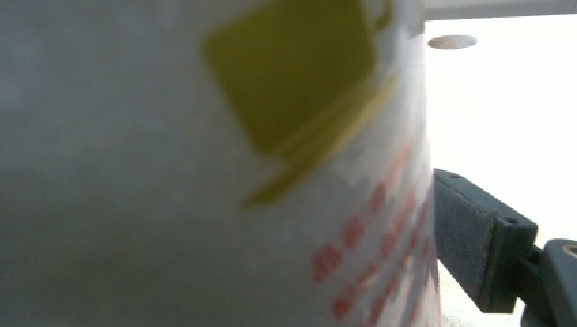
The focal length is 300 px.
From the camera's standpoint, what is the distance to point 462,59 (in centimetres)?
26.7

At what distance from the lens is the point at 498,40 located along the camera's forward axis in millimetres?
276

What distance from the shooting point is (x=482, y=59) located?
0.849 ft
